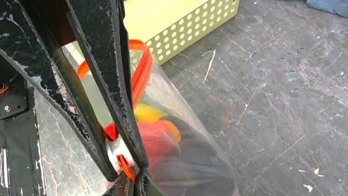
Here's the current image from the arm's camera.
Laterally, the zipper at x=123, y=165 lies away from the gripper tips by 0.4 cm left.
